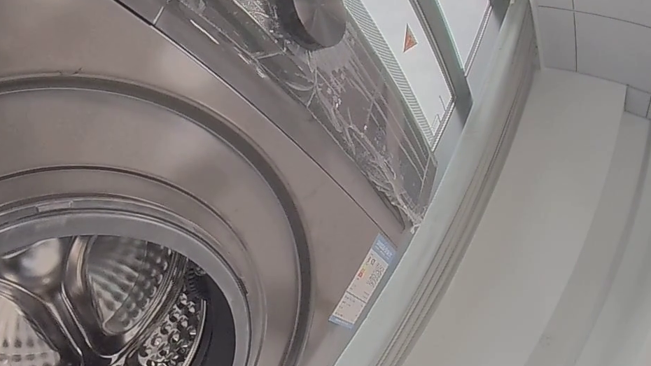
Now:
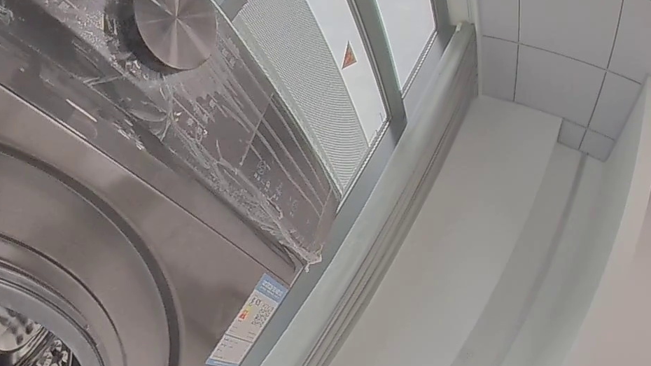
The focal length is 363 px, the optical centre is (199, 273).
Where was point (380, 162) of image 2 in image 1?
[448, 145]
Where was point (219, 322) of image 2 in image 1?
[340, 282]
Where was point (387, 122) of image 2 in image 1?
[452, 103]
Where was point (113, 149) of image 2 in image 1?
[272, 112]
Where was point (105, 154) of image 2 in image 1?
[266, 116]
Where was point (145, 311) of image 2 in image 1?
[286, 264]
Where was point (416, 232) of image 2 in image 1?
[490, 214]
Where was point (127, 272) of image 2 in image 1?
[274, 226]
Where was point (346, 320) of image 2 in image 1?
[424, 307]
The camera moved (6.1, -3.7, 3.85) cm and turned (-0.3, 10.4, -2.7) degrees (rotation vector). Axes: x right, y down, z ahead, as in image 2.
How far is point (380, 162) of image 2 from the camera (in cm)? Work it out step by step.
Same point in image 1: (448, 145)
Lens distortion: too large to triangulate
Estimated depth: about 195.1 cm
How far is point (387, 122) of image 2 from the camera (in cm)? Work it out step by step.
Same point in image 1: (452, 103)
Lens distortion: too large to triangulate
Estimated depth: about 197.5 cm
